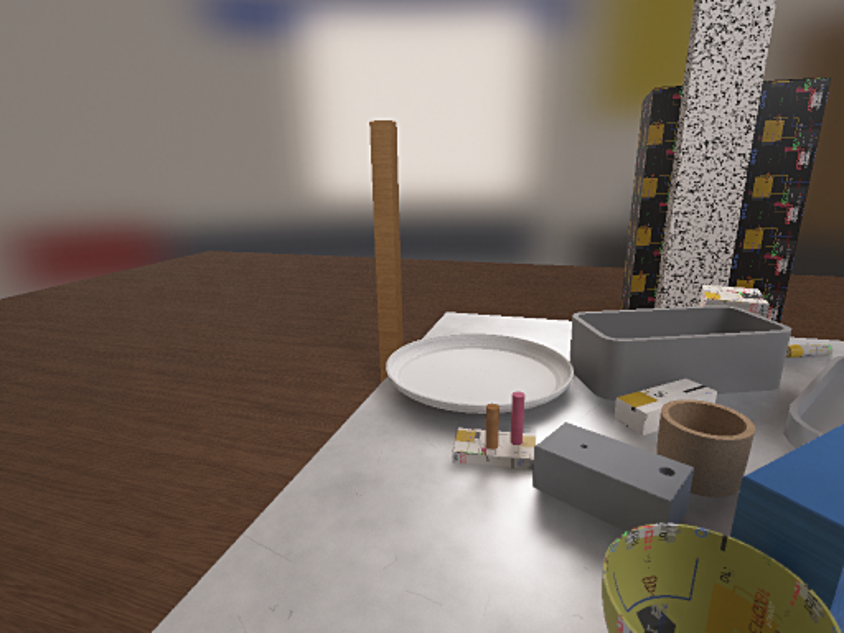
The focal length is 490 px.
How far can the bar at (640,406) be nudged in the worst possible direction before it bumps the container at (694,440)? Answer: about 26 mm
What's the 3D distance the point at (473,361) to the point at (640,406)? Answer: about 185 mm
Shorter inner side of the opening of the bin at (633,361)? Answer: about 81 mm
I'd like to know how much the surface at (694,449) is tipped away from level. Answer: about 89°
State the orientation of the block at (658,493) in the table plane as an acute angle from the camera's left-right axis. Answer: about 43°
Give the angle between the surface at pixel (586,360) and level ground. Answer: about 90°
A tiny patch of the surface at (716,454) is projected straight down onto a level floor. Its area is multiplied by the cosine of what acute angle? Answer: about 89°
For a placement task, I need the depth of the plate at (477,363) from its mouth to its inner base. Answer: about 14 mm
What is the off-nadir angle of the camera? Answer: about 73°
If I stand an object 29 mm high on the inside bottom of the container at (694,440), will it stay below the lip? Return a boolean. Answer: true
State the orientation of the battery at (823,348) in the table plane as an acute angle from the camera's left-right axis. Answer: about 6°
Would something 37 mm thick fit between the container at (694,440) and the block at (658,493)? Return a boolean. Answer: false
